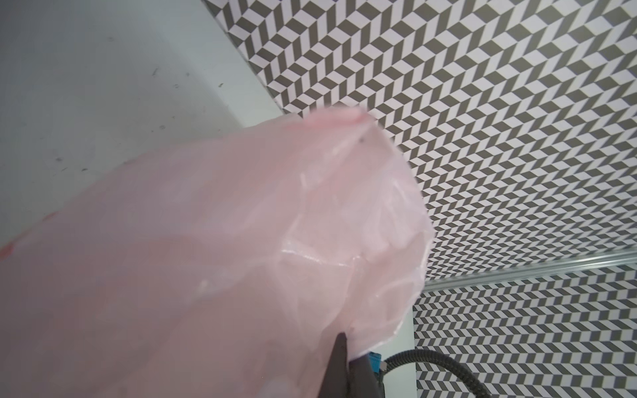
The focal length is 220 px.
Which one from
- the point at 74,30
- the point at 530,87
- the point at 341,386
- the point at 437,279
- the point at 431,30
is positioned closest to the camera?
the point at 341,386

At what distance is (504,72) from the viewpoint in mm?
399

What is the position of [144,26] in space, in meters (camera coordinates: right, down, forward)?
(-0.247, -0.221, 0.281)

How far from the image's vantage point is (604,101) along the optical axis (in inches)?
15.82

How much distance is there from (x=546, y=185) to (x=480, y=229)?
193 mm

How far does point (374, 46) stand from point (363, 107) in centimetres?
10.2

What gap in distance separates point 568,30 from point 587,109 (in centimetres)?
15.3

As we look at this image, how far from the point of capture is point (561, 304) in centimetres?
69.0

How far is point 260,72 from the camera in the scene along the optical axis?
446 mm

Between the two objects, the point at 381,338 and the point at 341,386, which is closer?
the point at 341,386

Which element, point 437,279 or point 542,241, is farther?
point 437,279

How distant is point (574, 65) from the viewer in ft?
1.235

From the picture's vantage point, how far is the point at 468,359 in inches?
28.99

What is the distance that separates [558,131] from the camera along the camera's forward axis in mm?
452

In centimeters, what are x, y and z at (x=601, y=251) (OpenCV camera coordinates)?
(77.1, 9.6, 65.7)

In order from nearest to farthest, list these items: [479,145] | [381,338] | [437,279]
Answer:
1. [381,338]
2. [479,145]
3. [437,279]

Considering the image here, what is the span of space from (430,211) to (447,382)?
531 millimetres

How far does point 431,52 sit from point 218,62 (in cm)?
36.4

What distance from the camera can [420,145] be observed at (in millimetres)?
521

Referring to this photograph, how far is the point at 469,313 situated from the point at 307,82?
34.36 inches

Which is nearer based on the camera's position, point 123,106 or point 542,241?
point 123,106

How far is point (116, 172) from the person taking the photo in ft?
0.708

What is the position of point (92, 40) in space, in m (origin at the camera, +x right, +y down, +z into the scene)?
(-0.258, -0.169, 0.233)
